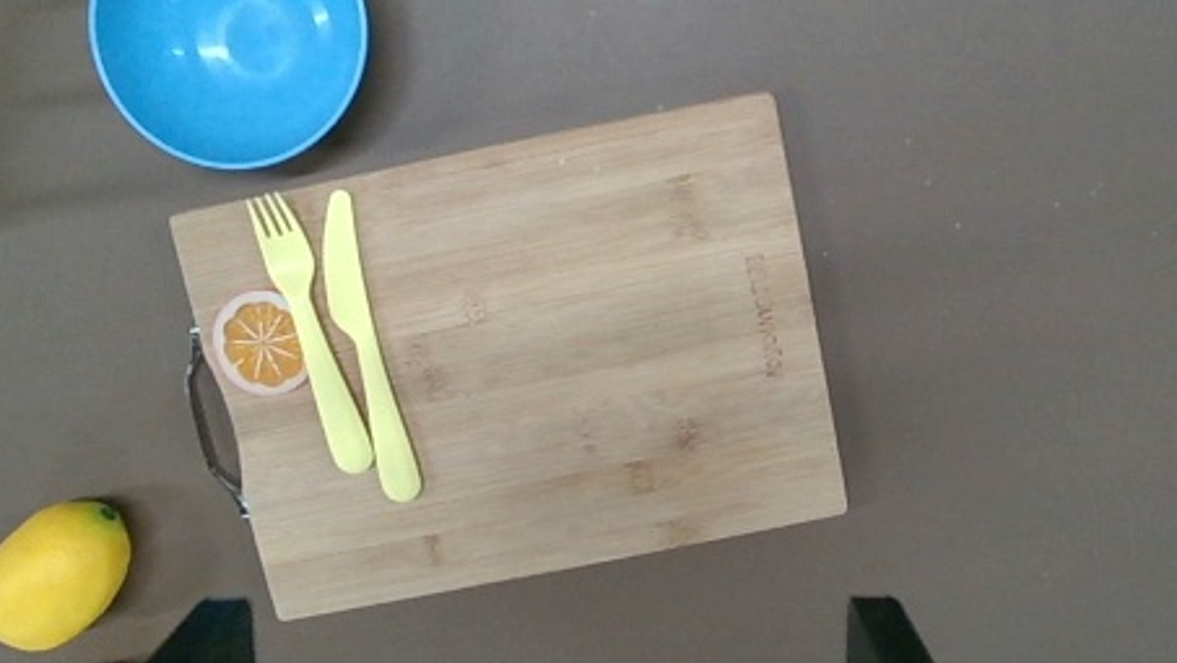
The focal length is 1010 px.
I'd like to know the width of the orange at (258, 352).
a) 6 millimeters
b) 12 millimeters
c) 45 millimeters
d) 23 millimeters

c) 45 millimeters

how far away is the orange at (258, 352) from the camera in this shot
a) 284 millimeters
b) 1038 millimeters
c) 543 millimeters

c) 543 millimeters

